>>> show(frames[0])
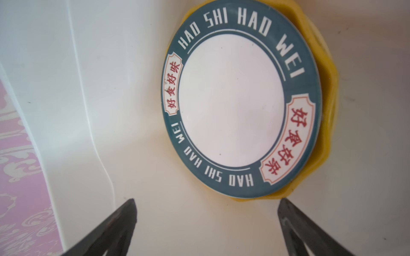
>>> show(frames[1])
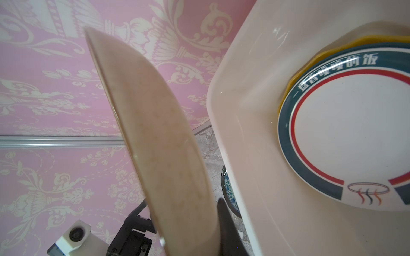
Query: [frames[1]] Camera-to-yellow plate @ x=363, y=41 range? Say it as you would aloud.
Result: one hundred ninety-two millimetres
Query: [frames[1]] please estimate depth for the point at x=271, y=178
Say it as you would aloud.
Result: two hundred nine millimetres
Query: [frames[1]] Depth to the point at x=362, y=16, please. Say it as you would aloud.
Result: one hundred seventy-eight millimetres
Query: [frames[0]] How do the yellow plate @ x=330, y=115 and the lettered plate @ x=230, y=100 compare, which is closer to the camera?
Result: the yellow plate
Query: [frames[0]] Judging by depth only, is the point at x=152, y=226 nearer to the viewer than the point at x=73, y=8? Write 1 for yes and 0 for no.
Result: 0
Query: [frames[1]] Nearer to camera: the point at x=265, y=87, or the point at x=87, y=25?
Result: the point at x=87, y=25
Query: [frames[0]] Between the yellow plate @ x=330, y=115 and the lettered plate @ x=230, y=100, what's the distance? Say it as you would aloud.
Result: seventy-nine millimetres
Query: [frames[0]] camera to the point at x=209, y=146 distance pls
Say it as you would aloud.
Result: one hundred seventy-eight millimetres
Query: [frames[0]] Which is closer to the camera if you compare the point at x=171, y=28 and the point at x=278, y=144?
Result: the point at x=278, y=144
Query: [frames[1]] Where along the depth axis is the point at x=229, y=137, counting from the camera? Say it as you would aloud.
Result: two hundred twenty-one millimetres
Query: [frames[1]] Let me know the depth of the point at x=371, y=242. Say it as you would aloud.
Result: two hundred millimetres
